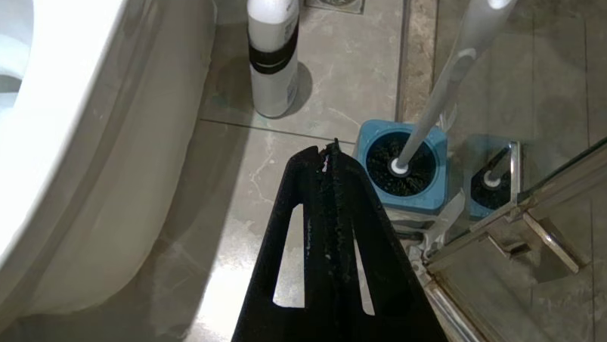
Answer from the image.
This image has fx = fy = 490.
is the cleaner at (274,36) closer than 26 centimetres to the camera No.
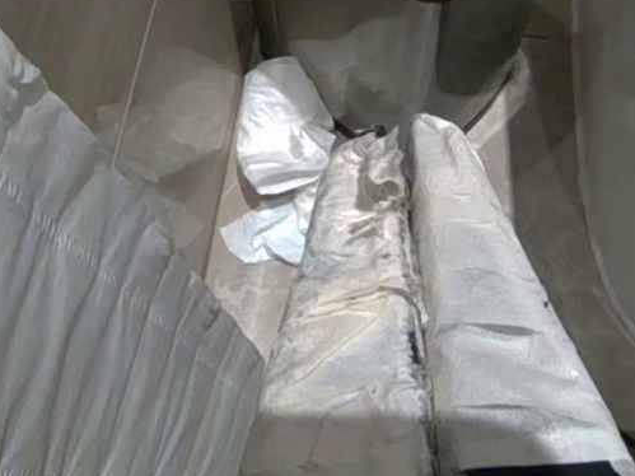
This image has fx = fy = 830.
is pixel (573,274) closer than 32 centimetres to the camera No.
